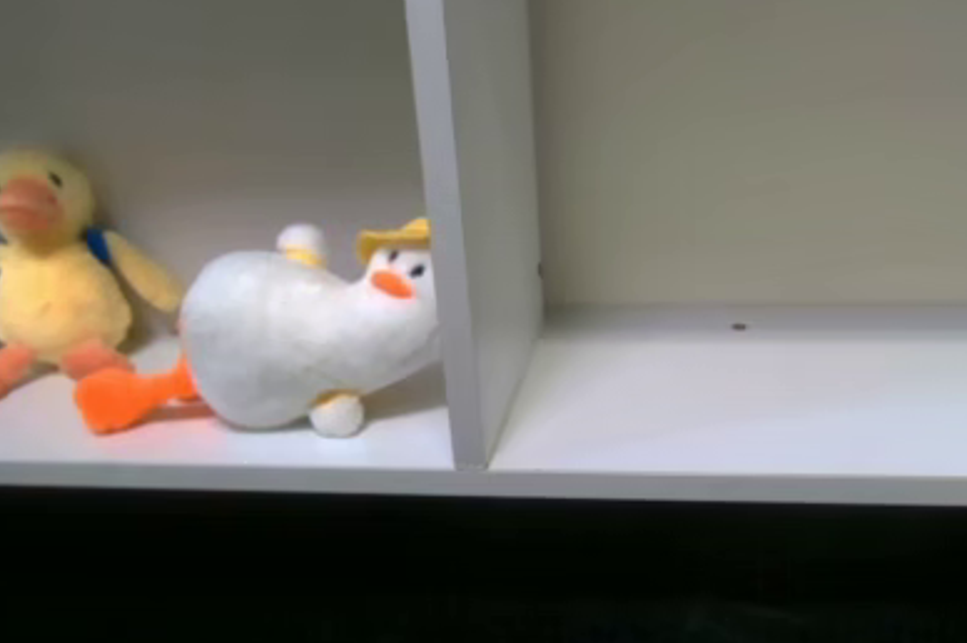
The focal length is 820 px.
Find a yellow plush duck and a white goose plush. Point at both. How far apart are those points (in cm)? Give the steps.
Yellow plush duck: pixel (43, 270), depth: about 41.4 cm
White goose plush: pixel (302, 340), depth: about 33.1 cm
Difference in the image plane: about 16.6 cm
Depth difference = 41.4 - 33.1 = 8.3 cm
Total distance = sqrt(difference in the image plane^2 + depth difference^2) = sqrt(16.6^2 + 8.3^2) = 18.6 cm
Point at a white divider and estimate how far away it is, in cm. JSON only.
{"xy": [479, 71], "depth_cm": 30.6}
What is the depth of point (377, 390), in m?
0.353
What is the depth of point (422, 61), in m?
0.258
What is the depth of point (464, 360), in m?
0.305
